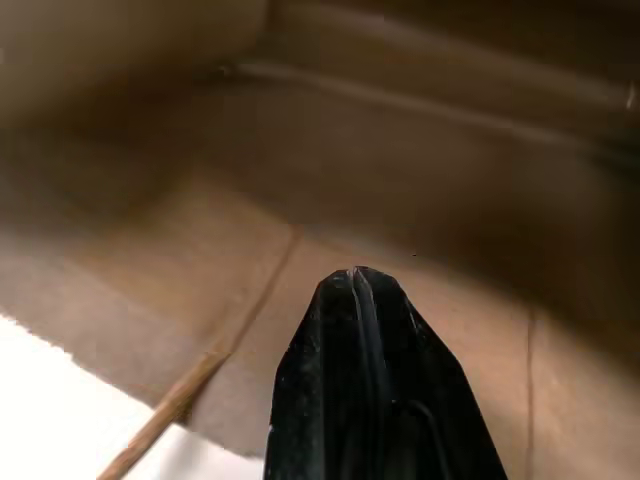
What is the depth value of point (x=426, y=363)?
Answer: In this image, the depth of point (x=426, y=363) is roughly 6.6 centimeters.
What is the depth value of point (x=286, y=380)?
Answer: In this image, the depth of point (x=286, y=380) is roughly 6.5 centimeters.
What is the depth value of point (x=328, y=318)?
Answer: In this image, the depth of point (x=328, y=318) is roughly 7.3 centimeters.
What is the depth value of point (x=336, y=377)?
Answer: In this image, the depth of point (x=336, y=377) is roughly 6.2 centimeters.
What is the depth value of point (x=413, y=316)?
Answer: In this image, the depth of point (x=413, y=316) is roughly 7.6 centimeters.
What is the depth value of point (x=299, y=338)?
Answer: In this image, the depth of point (x=299, y=338) is roughly 7.3 centimeters.
